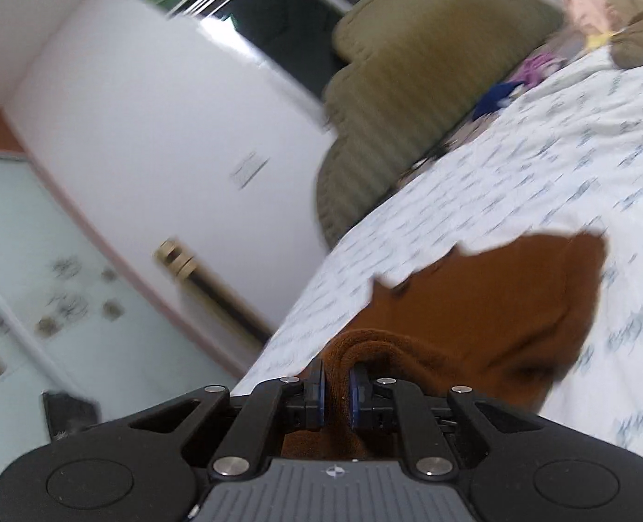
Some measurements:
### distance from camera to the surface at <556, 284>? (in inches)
Around 9.3 in

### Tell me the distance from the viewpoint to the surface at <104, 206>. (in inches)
Around 58.4 in

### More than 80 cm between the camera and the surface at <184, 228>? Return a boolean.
True

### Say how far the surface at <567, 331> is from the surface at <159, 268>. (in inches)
Around 65.0 in

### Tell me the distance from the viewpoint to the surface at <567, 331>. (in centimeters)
Around 19.5 cm

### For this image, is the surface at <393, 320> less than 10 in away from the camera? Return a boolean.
False

